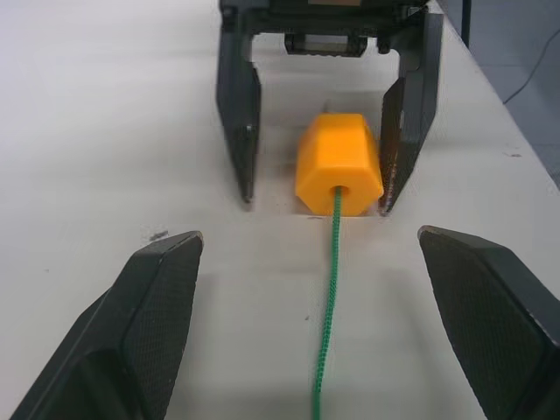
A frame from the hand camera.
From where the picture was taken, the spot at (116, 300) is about 0.063m away.
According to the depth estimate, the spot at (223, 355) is 0.106m from the camera.
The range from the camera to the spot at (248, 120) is 0.133m.
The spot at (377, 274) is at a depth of 0.120m.
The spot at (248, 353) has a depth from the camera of 0.106m.
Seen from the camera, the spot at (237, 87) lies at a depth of 0.133m.
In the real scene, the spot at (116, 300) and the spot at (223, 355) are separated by 0.053m, point to point.
